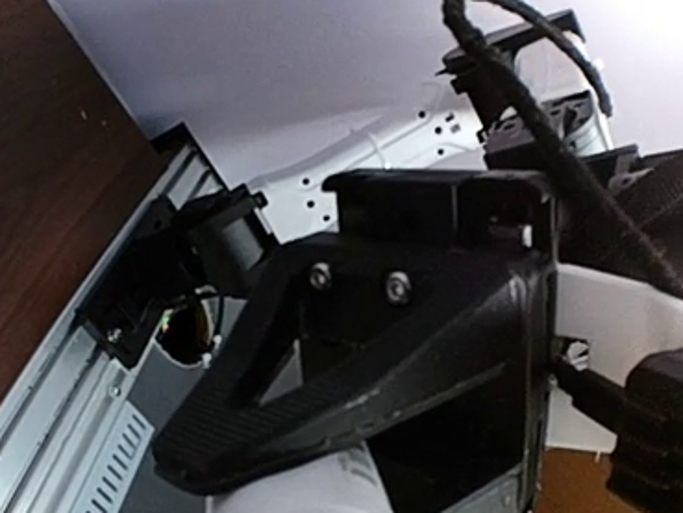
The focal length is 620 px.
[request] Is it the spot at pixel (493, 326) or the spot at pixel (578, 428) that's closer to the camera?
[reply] The nearer one is the spot at pixel (493, 326).
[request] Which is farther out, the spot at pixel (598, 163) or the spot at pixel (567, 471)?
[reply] I think the spot at pixel (567, 471).
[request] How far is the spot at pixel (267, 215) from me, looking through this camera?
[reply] About 486 millimetres from the camera.
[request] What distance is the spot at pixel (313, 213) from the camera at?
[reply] It's about 492 millimetres away.
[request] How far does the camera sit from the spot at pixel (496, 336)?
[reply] 128 millimetres from the camera.
